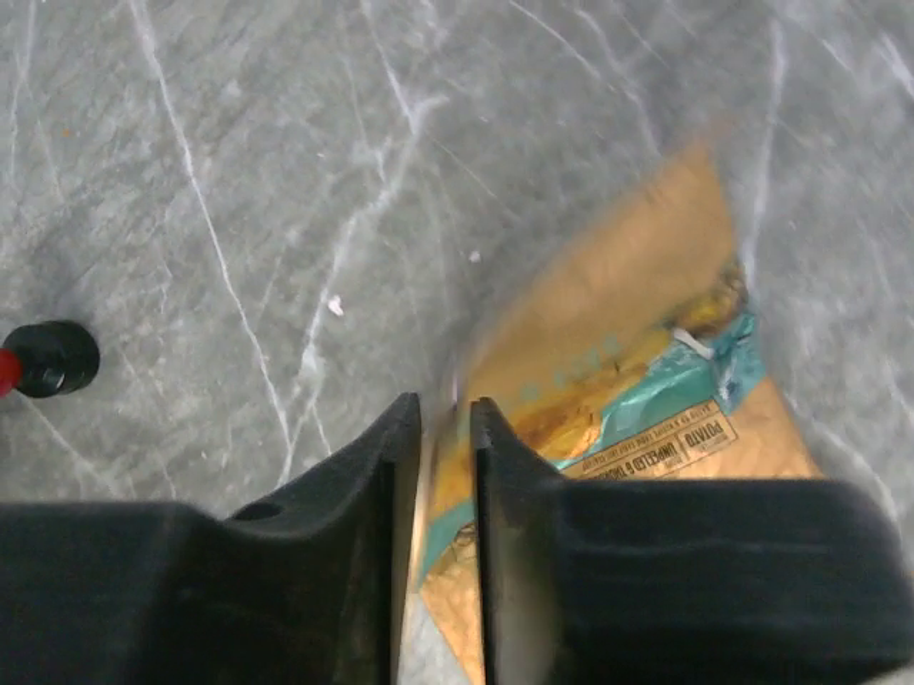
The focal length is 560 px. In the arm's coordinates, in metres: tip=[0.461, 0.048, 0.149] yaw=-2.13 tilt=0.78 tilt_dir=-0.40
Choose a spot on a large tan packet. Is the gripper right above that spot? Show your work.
Large tan packet: at (623, 370)
Spot straight below the gripper: (501, 341)
Offset right in the picture ≈ 0.058 m
Offset up in the picture ≈ -0.010 m
Picture right, in the arm's axes = (cos(yaw), sin(yaw)) = (cos(-2.13), sin(-2.13)) = (-0.531, -0.848)
Picture up, in the arm's axes = (-sin(yaw), cos(yaw)) = (0.848, -0.531)
Move = offset right × picture right + offset up × picture up = 0.058 × (-0.531, -0.848) + (-0.010) × (0.848, -0.531) = (-0.039, -0.044) m
Goal = tip + move = (0.461, 0.048) + (-0.039, -0.044) = (0.422, 0.004) m
Distance to move = √((-0.039)² + (-0.044)²) = 0.059 m
Lined up (within 0.02 m)? 0.059 ≥ 0.02, so no
